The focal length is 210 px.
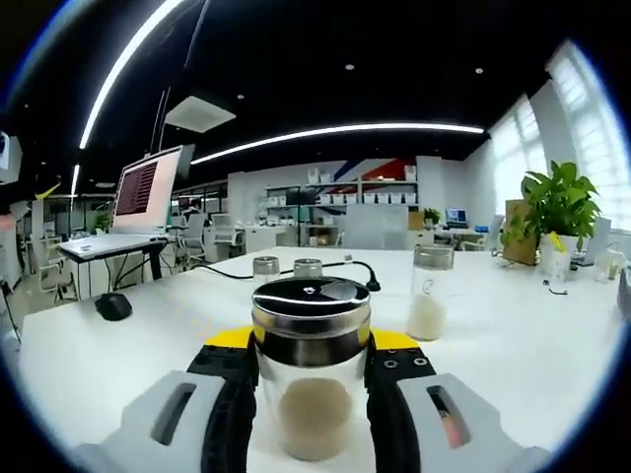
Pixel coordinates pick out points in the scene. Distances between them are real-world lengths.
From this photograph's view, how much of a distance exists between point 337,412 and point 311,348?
48 millimetres

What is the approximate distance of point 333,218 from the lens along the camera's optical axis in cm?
531.1

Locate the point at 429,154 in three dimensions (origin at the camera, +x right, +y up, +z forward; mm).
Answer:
(2908, 2055, 4352)

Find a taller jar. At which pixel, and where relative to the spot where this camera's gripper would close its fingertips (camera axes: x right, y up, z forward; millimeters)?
(429, 294), offset (129, -15, 89)

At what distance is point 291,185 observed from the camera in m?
5.367

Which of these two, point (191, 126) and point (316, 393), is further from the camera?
point (191, 126)

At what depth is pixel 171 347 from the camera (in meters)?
0.190

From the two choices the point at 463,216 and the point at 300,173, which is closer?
the point at 463,216

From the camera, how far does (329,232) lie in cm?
540.8

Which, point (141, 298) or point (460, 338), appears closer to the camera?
point (460, 338)

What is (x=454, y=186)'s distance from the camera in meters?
4.094

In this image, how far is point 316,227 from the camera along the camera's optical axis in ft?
17.815

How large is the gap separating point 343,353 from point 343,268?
574mm

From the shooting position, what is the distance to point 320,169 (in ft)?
17.795

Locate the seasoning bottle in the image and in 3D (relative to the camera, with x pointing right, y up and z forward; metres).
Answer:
(311, 365), at (-0.001, -0.050, 0.070)

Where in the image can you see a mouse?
[113,305]

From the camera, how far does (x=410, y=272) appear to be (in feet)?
1.818

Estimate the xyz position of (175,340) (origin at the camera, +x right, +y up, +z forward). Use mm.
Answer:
(-186, -140, 207)

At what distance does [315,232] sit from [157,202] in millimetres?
5142

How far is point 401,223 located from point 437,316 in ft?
3.839

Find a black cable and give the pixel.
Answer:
(373,282)
